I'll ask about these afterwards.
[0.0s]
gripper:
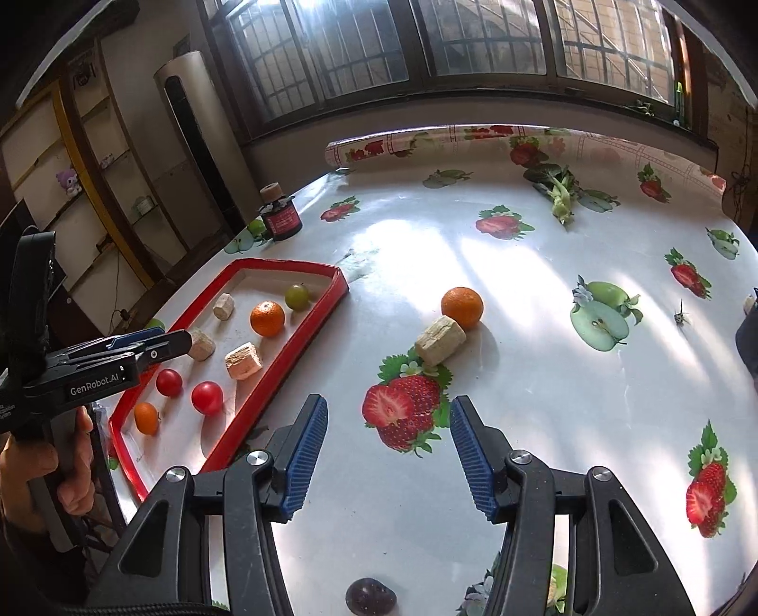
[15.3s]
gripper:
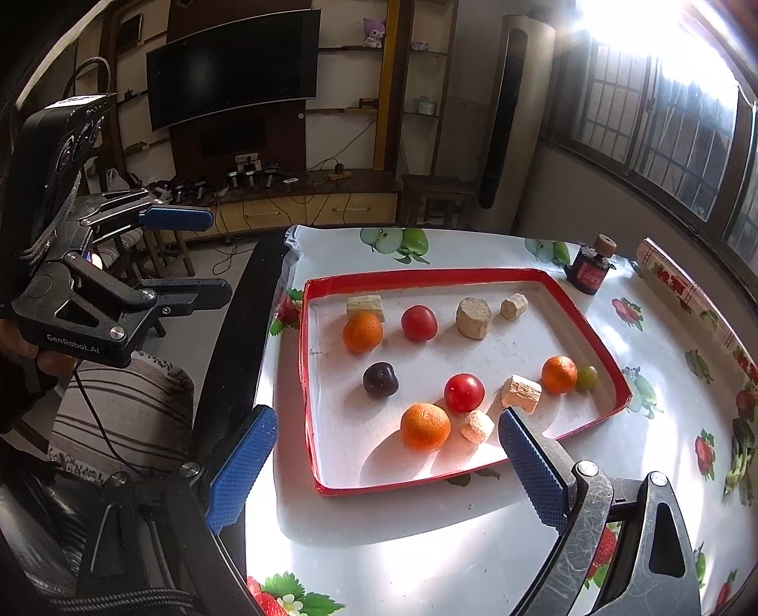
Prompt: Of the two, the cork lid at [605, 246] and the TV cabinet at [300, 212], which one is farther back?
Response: TV cabinet

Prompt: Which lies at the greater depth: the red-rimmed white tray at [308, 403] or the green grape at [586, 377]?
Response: green grape

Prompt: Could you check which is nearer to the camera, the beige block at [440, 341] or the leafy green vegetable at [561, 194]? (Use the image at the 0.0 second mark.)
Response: beige block

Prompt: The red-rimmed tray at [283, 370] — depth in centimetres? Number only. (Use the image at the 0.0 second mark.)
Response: 23.7

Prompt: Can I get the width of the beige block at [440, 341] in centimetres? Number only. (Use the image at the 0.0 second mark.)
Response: 3.8

